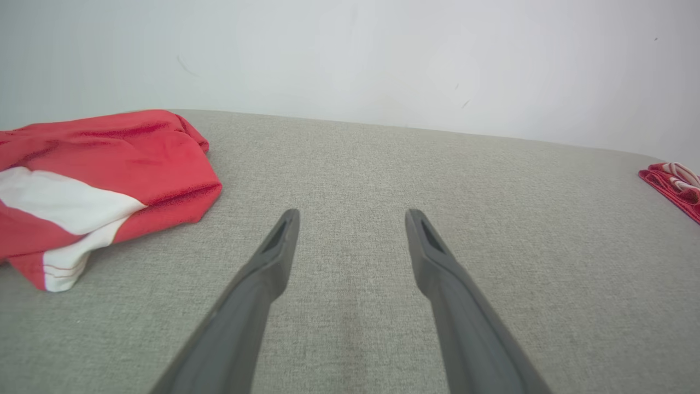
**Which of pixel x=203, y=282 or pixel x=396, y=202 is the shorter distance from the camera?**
pixel x=203, y=282

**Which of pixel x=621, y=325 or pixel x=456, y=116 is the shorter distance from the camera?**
pixel x=621, y=325

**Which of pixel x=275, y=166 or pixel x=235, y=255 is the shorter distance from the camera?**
pixel x=235, y=255

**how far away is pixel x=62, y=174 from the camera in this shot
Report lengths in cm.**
18.7

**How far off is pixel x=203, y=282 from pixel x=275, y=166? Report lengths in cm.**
13.1

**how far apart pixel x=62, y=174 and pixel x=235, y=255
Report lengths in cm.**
14.4

